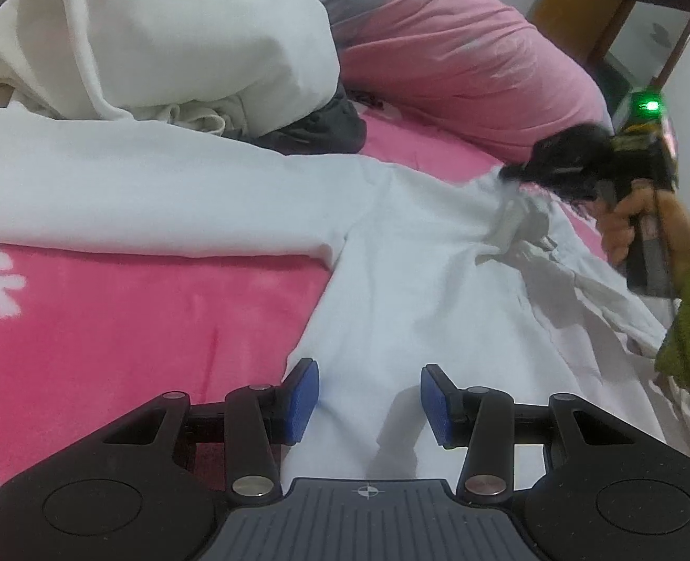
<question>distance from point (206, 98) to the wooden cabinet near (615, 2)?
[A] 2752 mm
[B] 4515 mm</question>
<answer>[A]</answer>
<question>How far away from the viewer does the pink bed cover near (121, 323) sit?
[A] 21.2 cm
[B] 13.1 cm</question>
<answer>[B]</answer>
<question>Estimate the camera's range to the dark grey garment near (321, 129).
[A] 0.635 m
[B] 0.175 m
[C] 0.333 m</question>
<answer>[C]</answer>
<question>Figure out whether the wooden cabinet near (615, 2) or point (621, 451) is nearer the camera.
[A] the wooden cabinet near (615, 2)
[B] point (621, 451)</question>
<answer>[B]</answer>
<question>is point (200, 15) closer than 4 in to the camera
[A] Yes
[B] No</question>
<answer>[B]</answer>
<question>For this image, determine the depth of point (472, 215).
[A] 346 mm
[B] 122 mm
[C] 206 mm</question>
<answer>[A]</answer>
